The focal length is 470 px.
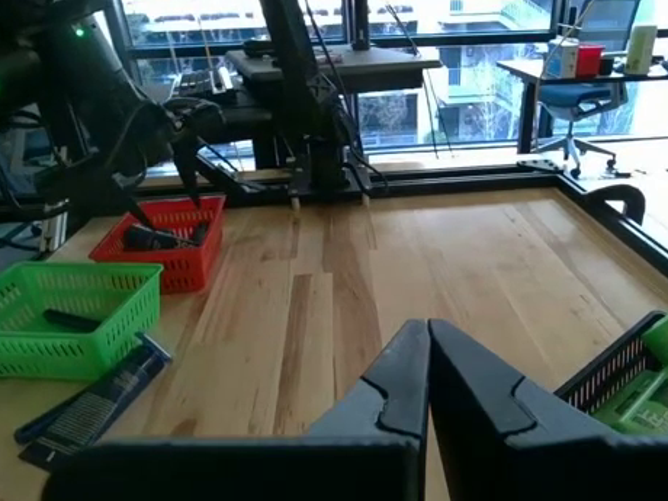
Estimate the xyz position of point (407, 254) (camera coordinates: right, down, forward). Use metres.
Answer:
(0.090, 0.005, 0.564)

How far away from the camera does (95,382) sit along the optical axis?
380 millimetres

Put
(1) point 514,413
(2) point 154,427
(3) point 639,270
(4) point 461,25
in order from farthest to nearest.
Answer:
(4) point 461,25
(3) point 639,270
(2) point 154,427
(1) point 514,413

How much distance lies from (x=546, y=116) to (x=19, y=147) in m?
3.338

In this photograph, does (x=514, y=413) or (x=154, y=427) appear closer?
(x=514, y=413)

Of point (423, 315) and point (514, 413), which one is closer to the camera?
point (514, 413)

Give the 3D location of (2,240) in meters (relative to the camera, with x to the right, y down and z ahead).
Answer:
(-1.717, -0.052, 2.640)

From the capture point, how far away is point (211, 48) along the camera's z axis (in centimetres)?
337.6

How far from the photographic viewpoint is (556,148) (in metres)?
3.416

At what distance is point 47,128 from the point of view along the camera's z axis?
26.73 inches

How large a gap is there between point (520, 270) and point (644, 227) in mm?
192

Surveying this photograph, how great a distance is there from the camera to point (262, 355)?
42.2 centimetres

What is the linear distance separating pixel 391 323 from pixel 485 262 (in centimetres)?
16.0

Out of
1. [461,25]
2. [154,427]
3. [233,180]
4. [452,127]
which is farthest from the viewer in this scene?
[452,127]

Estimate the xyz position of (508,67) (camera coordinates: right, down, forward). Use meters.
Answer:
(0.969, -1.015, 2.502)

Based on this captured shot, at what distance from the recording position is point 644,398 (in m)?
0.268

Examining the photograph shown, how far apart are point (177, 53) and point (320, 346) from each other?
3.490 meters

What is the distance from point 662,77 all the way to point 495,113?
1.450m

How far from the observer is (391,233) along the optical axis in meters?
0.621

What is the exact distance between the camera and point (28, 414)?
384mm

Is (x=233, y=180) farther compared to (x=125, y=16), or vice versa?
(x=125, y=16)

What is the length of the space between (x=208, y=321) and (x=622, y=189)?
0.556m

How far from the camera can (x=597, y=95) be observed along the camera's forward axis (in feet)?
9.812
